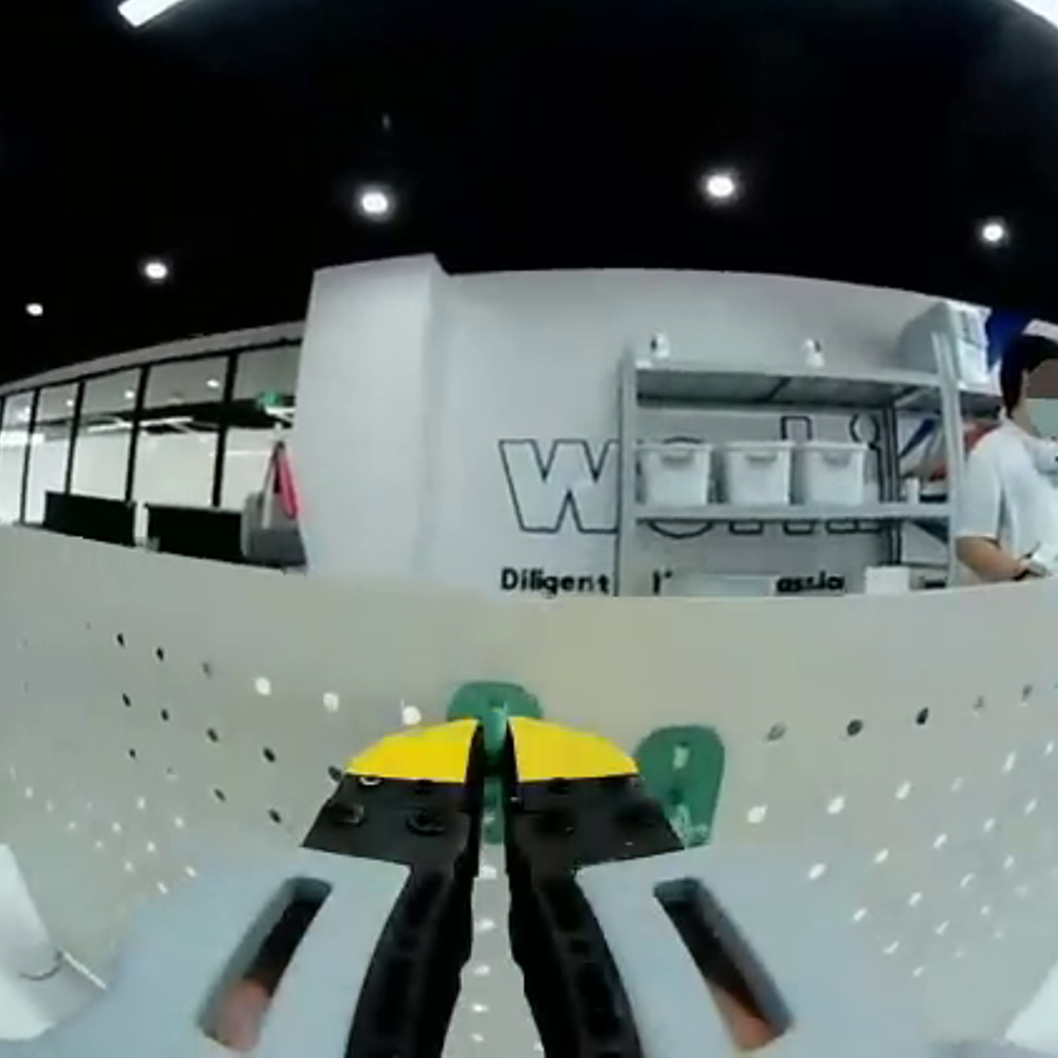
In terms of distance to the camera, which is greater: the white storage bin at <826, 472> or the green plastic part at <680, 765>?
The white storage bin.
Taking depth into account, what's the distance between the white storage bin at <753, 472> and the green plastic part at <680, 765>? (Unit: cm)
About 198 cm.
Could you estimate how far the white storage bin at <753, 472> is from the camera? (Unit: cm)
About 186 cm.
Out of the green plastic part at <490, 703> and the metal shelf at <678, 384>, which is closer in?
The green plastic part.
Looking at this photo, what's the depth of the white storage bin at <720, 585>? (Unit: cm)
About 217 cm.
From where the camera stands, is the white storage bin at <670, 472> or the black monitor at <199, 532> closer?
The white storage bin.
